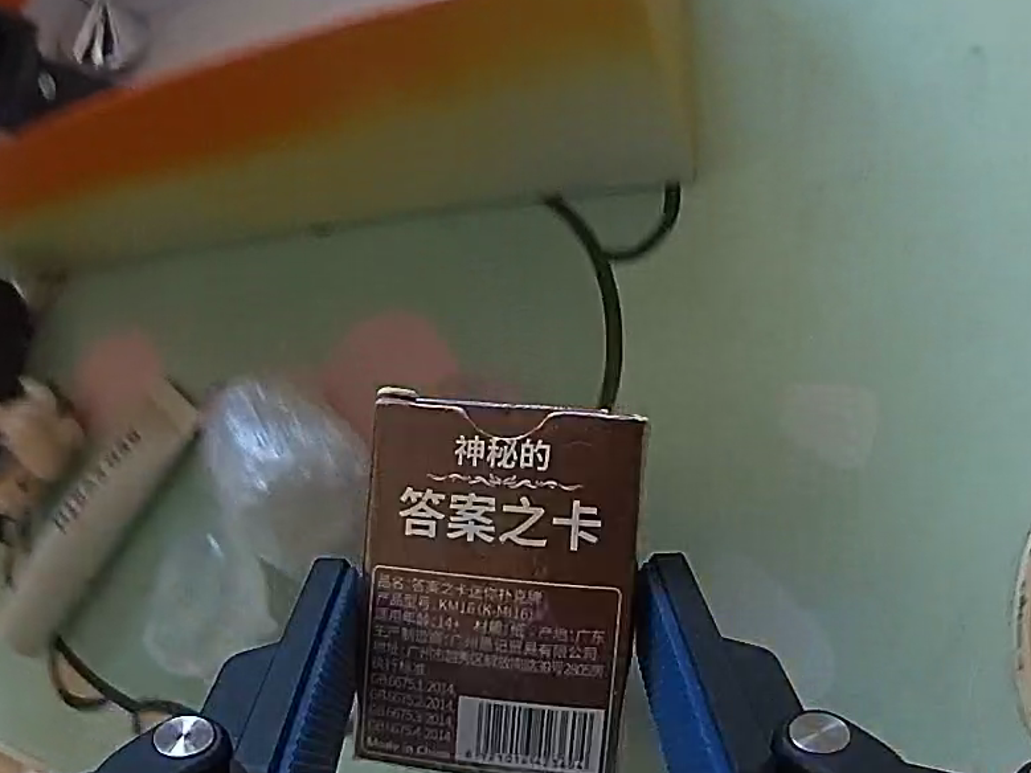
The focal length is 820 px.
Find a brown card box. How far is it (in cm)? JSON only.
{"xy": [493, 577], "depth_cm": 11.1}
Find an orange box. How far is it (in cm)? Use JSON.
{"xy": [367, 68], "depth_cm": 15.1}
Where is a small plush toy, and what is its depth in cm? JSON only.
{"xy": [12, 445], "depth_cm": 19.1}
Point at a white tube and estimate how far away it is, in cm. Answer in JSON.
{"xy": [98, 516], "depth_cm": 18.8}
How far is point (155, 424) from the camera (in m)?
0.202
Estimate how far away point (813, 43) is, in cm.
18.0
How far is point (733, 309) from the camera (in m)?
0.163
